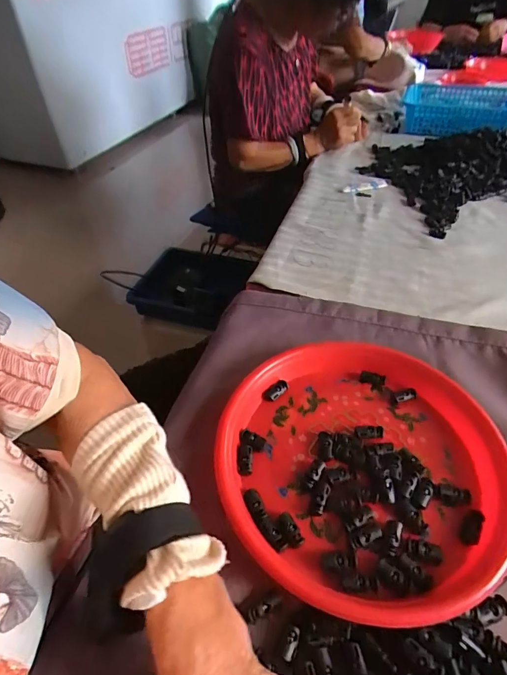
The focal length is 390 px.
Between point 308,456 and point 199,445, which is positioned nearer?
point 308,456

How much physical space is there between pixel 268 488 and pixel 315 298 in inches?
10.72

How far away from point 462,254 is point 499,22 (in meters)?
2.045

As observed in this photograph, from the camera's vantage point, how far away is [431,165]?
0.818 meters

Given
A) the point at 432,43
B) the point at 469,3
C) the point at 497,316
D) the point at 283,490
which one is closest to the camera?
the point at 283,490

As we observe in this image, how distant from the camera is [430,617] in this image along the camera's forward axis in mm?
266

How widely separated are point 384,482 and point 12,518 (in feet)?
0.939

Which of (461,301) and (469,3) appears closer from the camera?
(461,301)

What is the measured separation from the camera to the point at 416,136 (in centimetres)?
103.1

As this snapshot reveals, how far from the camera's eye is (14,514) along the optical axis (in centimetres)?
26.9

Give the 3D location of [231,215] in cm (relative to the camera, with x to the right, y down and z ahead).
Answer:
(-7.4, -41.9, 132.6)

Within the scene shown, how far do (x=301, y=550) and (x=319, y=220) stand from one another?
54.5 centimetres

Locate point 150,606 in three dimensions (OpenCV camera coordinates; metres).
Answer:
(-0.056, 0.146, 0.215)

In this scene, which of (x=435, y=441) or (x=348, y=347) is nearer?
(x=435, y=441)

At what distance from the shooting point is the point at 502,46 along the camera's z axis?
5.593 ft

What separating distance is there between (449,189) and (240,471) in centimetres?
67.4

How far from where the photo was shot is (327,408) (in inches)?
16.46

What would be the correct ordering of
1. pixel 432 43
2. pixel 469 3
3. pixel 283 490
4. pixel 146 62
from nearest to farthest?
1. pixel 283 490
2. pixel 432 43
3. pixel 469 3
4. pixel 146 62

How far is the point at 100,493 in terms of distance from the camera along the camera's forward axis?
260mm

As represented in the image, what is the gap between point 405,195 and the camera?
0.768 meters

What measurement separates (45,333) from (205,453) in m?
0.212

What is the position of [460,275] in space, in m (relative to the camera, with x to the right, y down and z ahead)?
(0.303, -0.091, 0.567)

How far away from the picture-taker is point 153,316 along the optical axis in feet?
3.194
